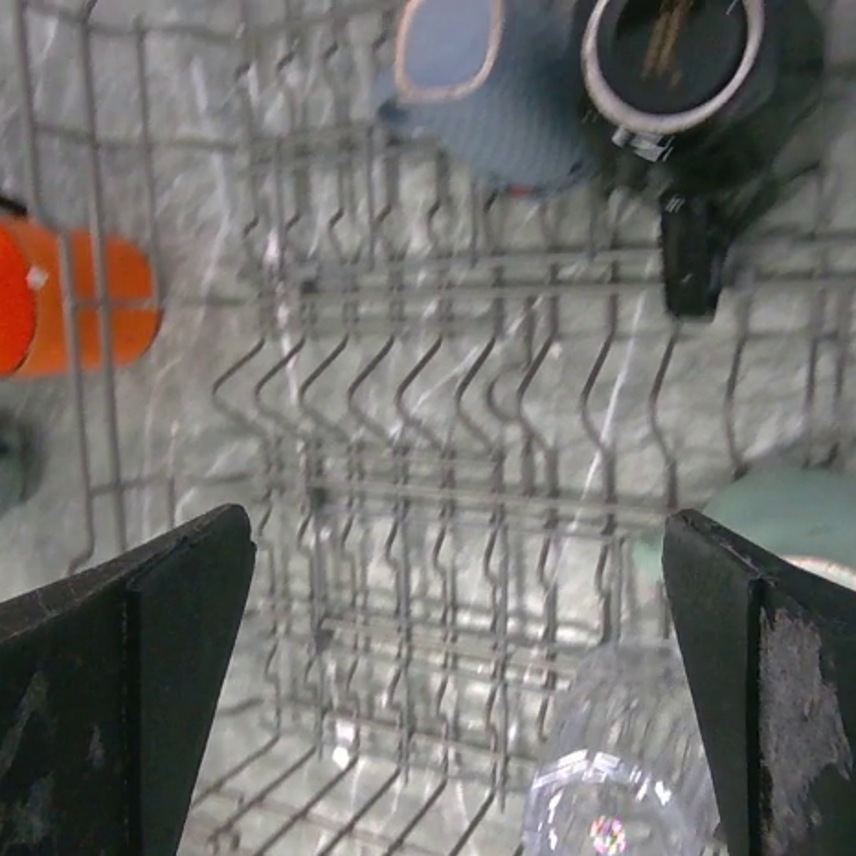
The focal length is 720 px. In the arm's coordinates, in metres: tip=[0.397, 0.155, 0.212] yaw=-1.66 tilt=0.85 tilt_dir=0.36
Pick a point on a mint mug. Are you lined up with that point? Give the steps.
Mint mug: pixel (820, 533)
Spot straight below the gripper: (673, 420)
Error right in the picture ≈ 0.064 m
Error up in the picture ≈ -0.030 m
Picture right, in the arm's axes = (cos(yaw), sin(yaw)) = (cos(-1.66), sin(-1.66)) = (-0.089, -0.996)
Picture up, in the arm's axes = (-sin(yaw), cos(yaw)) = (0.996, -0.089)
Move = error right * picture right + error up * picture up = 0.064 * (-0.089, -0.996) + (-0.030) * (0.996, -0.089) = (-0.036, -0.061) m
New position = tip + move = (0.397, 0.155) + (-0.036, -0.061) = (0.361, 0.094) m
Length of the move = sqrt((-0.036)^2 + (-0.061)^2) = 0.071 m
Lined up (within 0.02 m)? 0.071 >= 0.02, so no
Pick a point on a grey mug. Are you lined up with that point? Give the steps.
Grey mug: pixel (456, 63)
Spot straight below the gripper: (673, 420)
Error right in the picture ≈ -0.058 m
Error up in the picture ≈ 0.128 m
Picture right, in the arm's axes = (cos(yaw), sin(yaw)) = (cos(-1.66), sin(-1.66)) = (-0.089, -0.996)
Picture up, in the arm's axes = (-sin(yaw), cos(yaw)) = (0.996, -0.089)
Move = error right * picture right + error up * picture up = -0.058 * (-0.089, -0.996) + 0.128 * (0.996, -0.089) = (0.133, 0.046) m
New position = tip + move = (0.397, 0.155) + (0.133, 0.046) = (0.530, 0.201) m
Length of the move = sqrt(0.133^2 + 0.046^2) = 0.141 m
Lined up (within 0.02 m)? 0.141 >= 0.02, so no
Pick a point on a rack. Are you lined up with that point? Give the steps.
Rack: pixel (399, 423)
Spot straight below the gripper: (673, 420)
Error right in the picture ≈ -0.146 m
Error up in the picture ≈ -0.010 m
Picture right, in the arm's axes = (cos(yaw), sin(yaw)) = (cos(-1.66), sin(-1.66)) = (-0.089, -0.996)
Picture up, in the arm's axes = (-sin(yaw), cos(yaw)) = (0.996, -0.089)
Move = error right * picture right + error up * picture up = -0.146 * (-0.089, -0.996) + (-0.010) * (0.996, -0.089) = (0.003, 0.146) m
New position = tip + move = (0.397, 0.155) + (0.003, 0.146) = (0.400, 0.301) m
Length of the move = sqrt(0.003^2 + 0.146^2) = 0.146 m
Lined up (within 0.02 m)? 0.146 >= 0.02, so no
